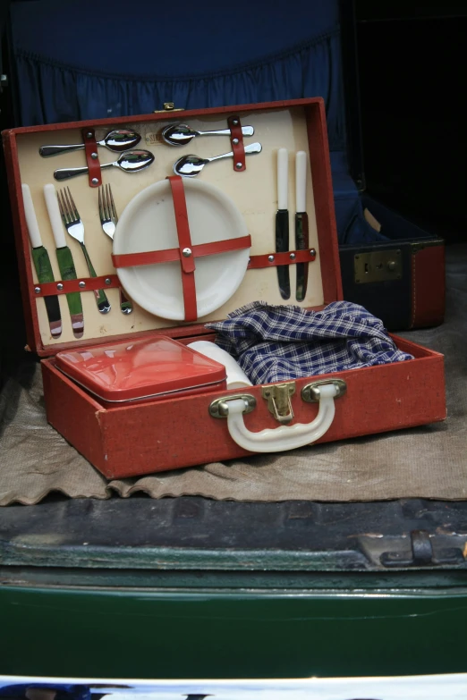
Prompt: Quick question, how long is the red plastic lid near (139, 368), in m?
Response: 0.19 meters or so.

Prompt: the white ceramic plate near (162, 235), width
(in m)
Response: Something like 0.19 meters.

